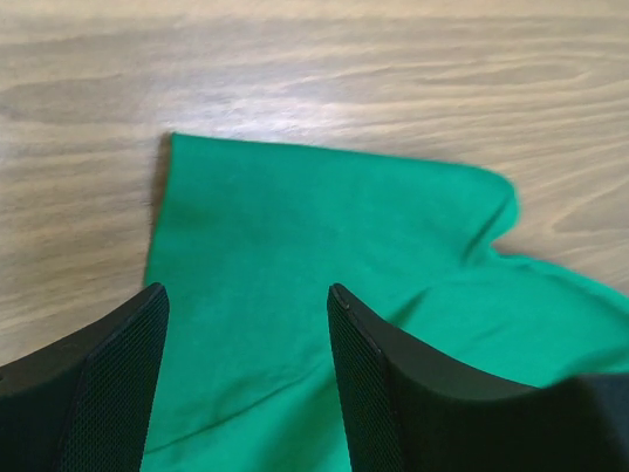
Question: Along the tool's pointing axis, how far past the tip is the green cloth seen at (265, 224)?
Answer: The green cloth seen at (265, 224): 4.9 cm.

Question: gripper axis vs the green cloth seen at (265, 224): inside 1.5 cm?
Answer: Nope

